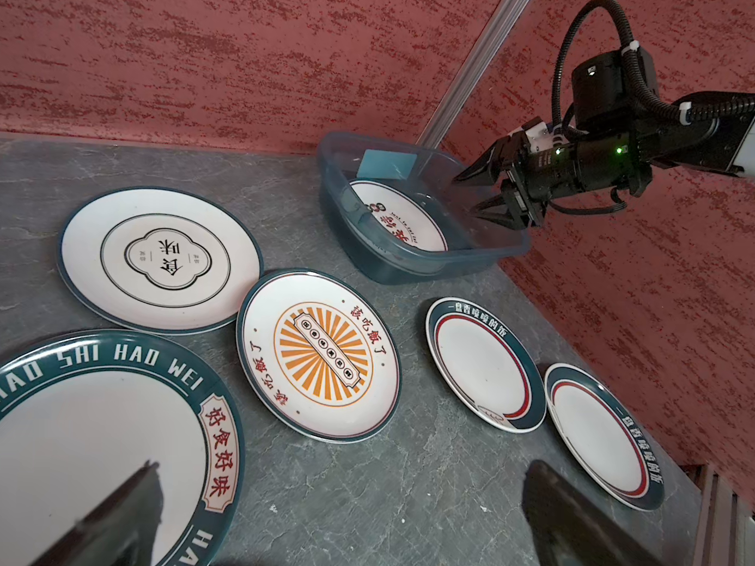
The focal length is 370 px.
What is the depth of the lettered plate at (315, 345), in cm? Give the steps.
Physical size ≈ 17.7 cm
Edges: (247, 295), (390, 417)
Size in pixels = √((390 − 247)² + (417 − 295)²) = 188 px
Depth = focal length × physical size / size in pixels = 370 × 17.7 / 188 = 34.8 cm
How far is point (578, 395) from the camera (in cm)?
53.7
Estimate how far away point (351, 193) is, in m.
0.45
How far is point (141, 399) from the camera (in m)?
0.28
